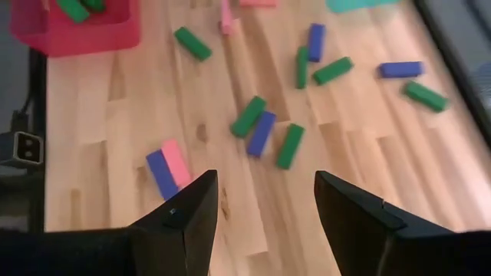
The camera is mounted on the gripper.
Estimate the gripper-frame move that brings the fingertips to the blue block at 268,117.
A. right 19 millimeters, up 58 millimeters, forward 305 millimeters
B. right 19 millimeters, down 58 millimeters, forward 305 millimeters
B
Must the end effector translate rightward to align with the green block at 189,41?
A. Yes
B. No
B
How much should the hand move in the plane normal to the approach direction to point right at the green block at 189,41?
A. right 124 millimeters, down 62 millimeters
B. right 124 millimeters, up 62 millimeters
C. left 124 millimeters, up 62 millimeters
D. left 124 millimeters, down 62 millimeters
C
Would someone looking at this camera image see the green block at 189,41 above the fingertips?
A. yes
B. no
A
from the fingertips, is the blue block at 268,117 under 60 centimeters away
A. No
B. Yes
B
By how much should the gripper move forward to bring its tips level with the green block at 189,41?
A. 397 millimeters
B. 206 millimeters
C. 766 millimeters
A
